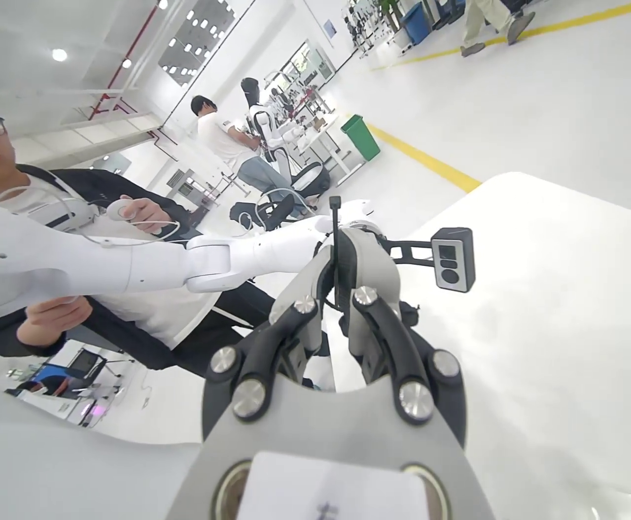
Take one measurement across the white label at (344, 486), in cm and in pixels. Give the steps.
Physical size ≈ 3.9 cm
Edges: (245, 486), (425, 486)
Apparent size = 425 − 245 = 180 px
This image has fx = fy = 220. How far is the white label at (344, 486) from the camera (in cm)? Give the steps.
Distance from the camera = focal length × physical size ÷ apparent size = 220 × 3.9 ÷ 180 = 4.8 cm
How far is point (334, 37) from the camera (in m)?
5.91
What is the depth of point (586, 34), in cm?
161.4
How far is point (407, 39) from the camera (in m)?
4.67
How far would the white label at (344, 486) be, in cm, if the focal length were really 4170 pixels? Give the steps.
Distance from the camera = focal length × physical size ÷ apparent size = 4170 × 3.9 ÷ 180 = 90.3 cm
